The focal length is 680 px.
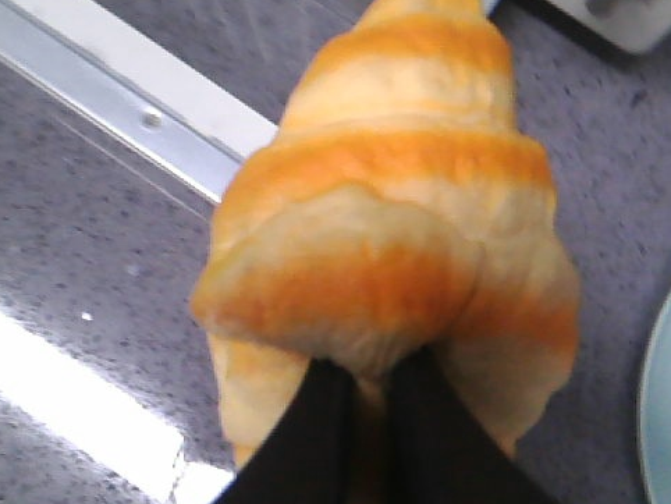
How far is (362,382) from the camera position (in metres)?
0.107

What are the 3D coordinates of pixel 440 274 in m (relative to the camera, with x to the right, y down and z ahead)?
(0.017, 0.004, 0.109)

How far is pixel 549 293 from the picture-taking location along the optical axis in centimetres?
12.1

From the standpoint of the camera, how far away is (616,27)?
0.286 metres

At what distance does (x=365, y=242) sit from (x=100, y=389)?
20.9 centimetres

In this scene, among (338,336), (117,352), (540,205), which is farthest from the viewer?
(117,352)

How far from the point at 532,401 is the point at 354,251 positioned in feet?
0.155

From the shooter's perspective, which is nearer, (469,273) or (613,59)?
(469,273)

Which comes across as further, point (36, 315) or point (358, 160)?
point (36, 315)

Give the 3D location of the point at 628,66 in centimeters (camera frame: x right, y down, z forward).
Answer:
(14.5, -9.2, 32.6)

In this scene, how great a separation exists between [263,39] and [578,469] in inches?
9.26

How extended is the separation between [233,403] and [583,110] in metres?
0.256

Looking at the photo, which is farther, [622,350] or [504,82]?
[622,350]

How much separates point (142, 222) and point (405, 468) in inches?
9.03

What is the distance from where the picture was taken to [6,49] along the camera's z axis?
26.5 centimetres

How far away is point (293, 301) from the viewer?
0.350ft

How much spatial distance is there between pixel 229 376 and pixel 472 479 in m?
0.061

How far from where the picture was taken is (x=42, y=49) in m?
0.266

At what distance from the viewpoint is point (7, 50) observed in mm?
265

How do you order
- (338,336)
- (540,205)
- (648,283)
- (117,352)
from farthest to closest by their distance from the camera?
(648,283) → (117,352) → (540,205) → (338,336)

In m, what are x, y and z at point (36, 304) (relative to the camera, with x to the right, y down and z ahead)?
(-0.120, 0.021, 0.286)

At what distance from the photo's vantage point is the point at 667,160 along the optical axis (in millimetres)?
319

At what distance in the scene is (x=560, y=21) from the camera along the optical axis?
1.072 feet
